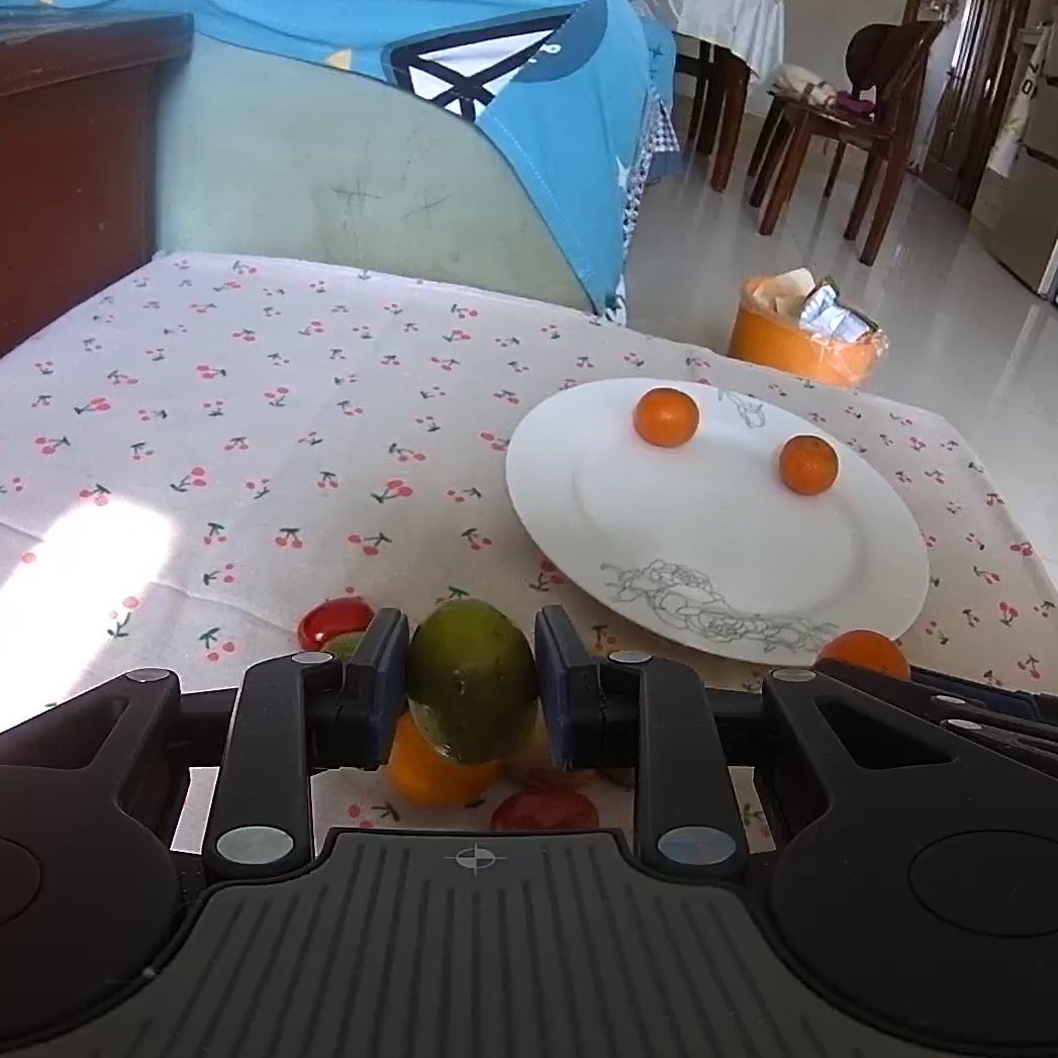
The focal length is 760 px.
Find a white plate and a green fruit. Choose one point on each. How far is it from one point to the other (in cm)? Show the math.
White plate: at (692, 540), depth: about 32.0 cm
Green fruit: at (468, 681), depth: about 13.1 cm
Offset across the image: about 9.5 cm
Depth offset = 32.0 - 13.1 = 18.9 cm
Total distance = sqrt(offset across the image^2 + depth offset^2) = sqrt(9.5^2 + 18.9^2) = 21.2 cm
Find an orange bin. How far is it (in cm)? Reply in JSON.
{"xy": [771, 340], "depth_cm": 84.2}
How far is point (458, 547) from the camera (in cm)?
29.9
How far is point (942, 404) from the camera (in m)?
1.34
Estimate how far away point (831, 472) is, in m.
0.35
